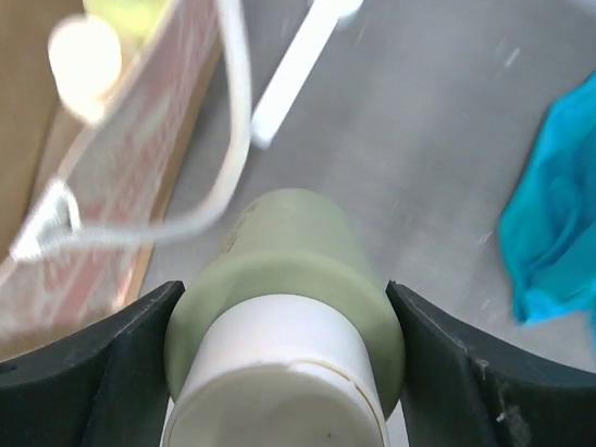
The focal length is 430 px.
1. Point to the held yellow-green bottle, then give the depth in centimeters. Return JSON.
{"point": [290, 263], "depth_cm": 10.9}
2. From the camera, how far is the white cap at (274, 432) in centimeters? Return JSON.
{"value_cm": 8.1}
